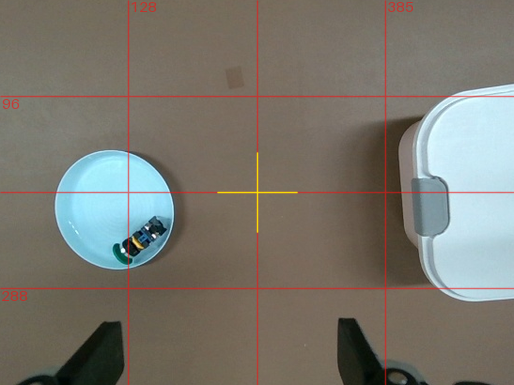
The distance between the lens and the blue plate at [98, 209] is 0.571 meters.
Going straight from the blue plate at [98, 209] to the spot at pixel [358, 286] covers 0.427 meters.
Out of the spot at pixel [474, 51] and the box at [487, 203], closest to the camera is the box at [487, 203].
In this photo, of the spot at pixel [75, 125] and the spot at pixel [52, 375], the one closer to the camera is the spot at pixel [52, 375].
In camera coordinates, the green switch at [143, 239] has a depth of 0.536 meters.
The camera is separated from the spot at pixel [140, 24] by 0.533 meters.
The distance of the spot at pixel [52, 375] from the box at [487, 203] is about 0.425 meters.
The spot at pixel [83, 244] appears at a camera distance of 0.576 meters.
